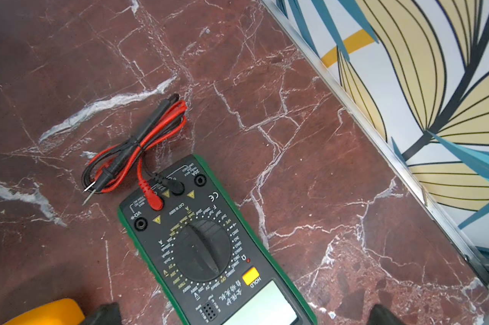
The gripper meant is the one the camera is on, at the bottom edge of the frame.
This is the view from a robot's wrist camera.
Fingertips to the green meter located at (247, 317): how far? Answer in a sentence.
The straight-line distance between the gripper tips and the green meter is 118 millimetres.
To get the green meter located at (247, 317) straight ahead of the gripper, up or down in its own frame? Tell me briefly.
It's down in the gripper's frame.
